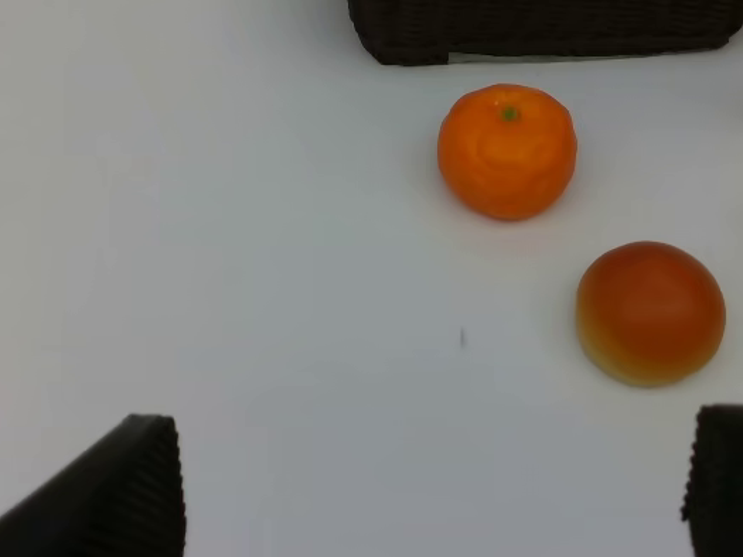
1. To move the view from the red-orange fruit located at (653,313) over to the tangerine located at (508,149), should the camera pan right or left?
left
2. In this photo, which way should my eyes move to go from the red-orange fruit located at (653,313) to the tangerine located at (508,149), left or right?
left
